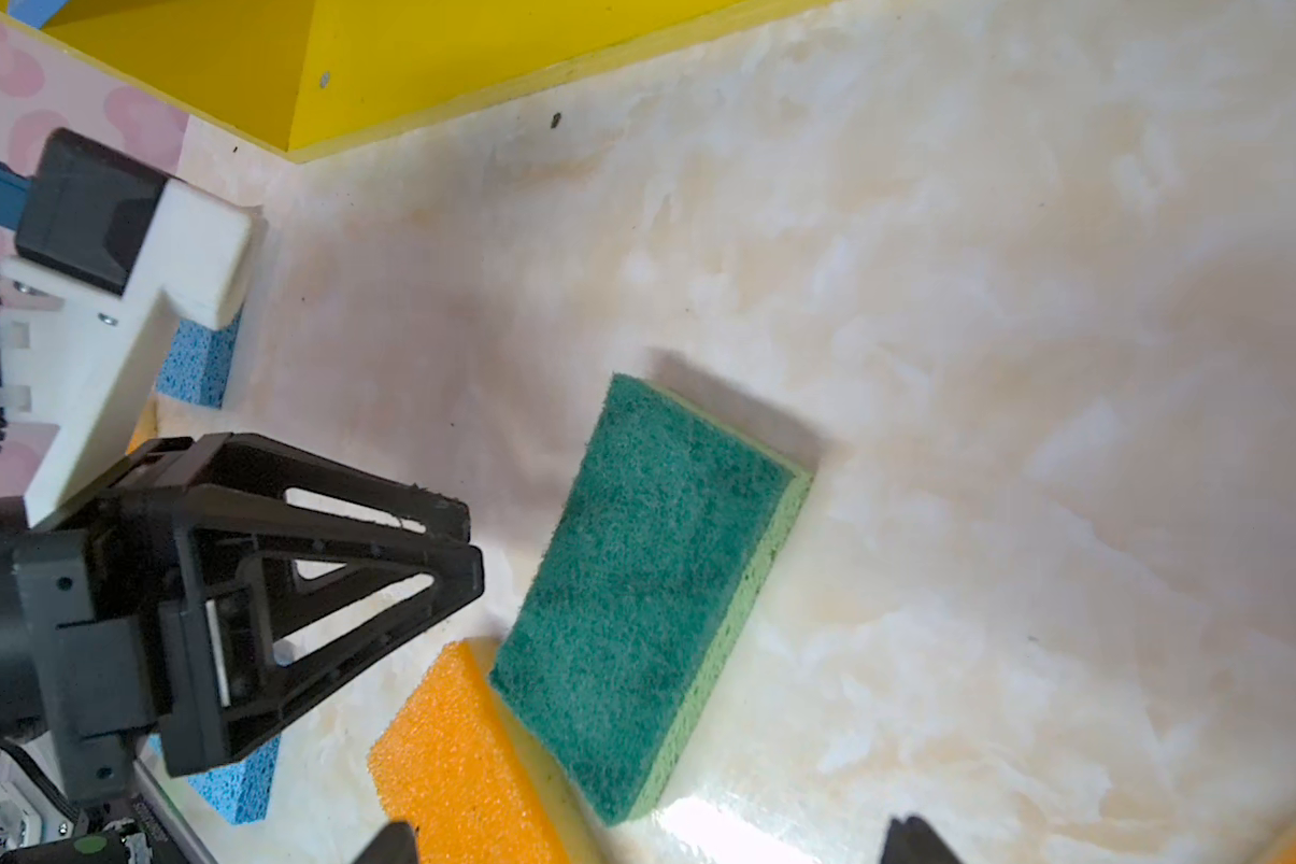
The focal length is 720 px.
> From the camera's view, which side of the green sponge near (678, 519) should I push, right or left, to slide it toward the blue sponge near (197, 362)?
Right
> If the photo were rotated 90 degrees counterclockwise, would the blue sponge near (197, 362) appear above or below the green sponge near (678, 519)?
Below
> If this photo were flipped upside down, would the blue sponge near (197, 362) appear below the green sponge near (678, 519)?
Yes
